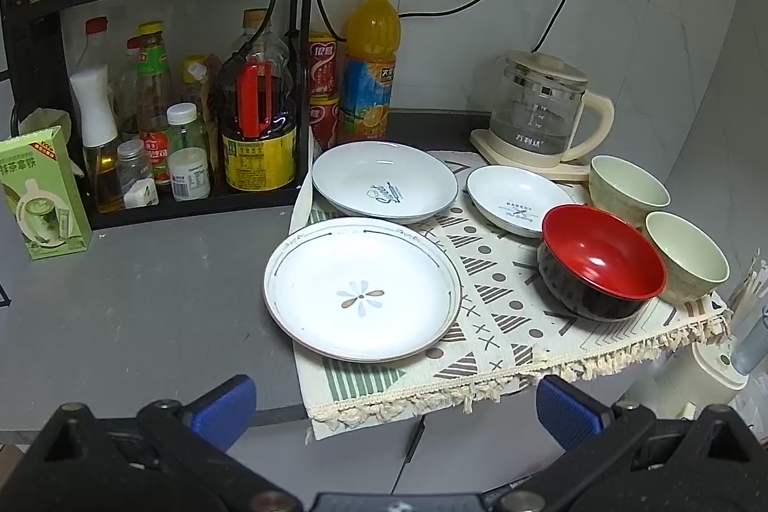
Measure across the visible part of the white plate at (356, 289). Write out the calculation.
Real size ≈ 19.9 cm
Edge pixels: (263, 290), (461, 290)
Size in the image = 461 − 263 = 198 px
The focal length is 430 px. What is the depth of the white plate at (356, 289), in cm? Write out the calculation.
Depth = focal length × real size / size in the image = 430 × 19.9 / 198 = 43.2 cm
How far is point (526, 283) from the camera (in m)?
0.507
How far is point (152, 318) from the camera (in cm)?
39.6
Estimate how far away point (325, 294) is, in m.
0.438
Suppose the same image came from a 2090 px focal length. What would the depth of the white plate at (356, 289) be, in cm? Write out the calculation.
Depth = focal length × real size / size in the image = 2090 × 19.9 / 198 = 210.1 cm
